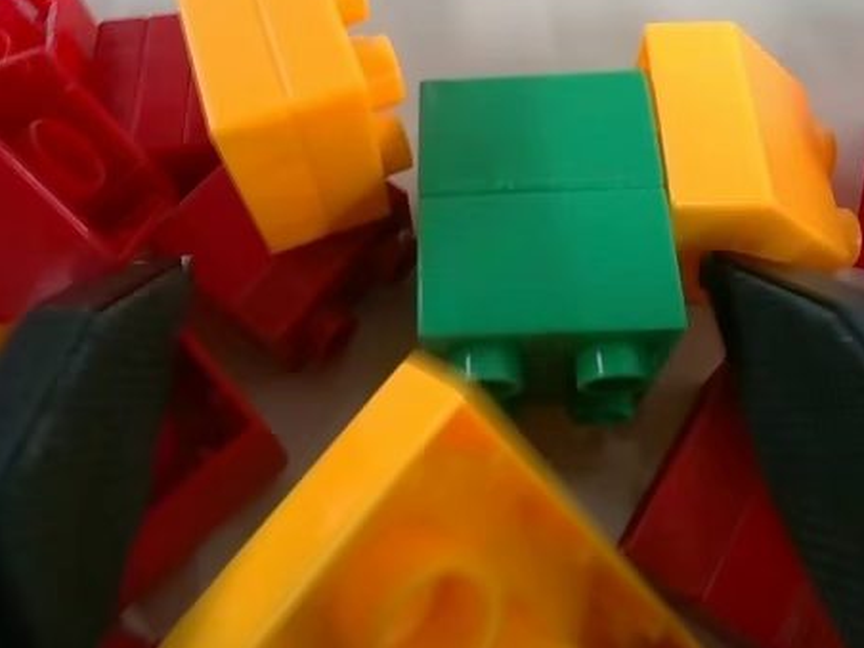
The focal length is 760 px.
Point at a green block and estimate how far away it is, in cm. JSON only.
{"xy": [549, 220], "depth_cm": 9.5}
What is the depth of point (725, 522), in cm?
8.9
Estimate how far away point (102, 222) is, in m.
0.109
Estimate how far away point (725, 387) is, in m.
0.097
